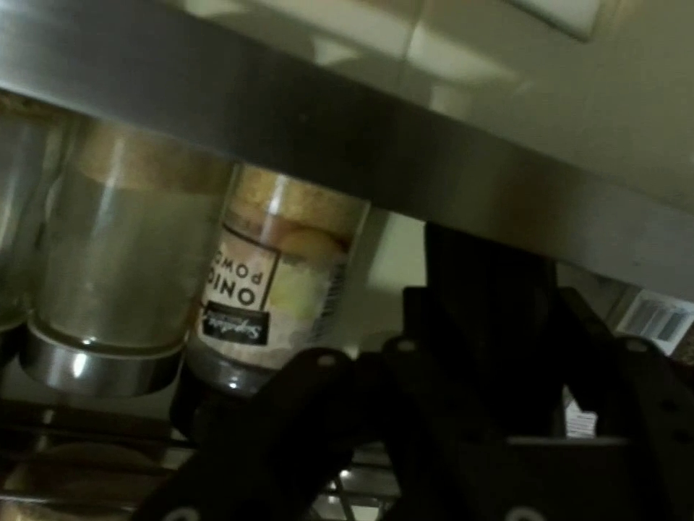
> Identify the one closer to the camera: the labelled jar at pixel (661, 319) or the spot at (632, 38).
The labelled jar at pixel (661, 319).
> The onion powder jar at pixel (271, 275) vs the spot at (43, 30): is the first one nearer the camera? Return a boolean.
False
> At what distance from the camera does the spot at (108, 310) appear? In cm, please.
About 15 centimetres.
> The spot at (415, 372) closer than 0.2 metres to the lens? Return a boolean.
True
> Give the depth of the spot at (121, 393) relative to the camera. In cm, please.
About 16 centimetres.
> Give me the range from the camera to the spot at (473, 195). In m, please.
About 0.13 metres.
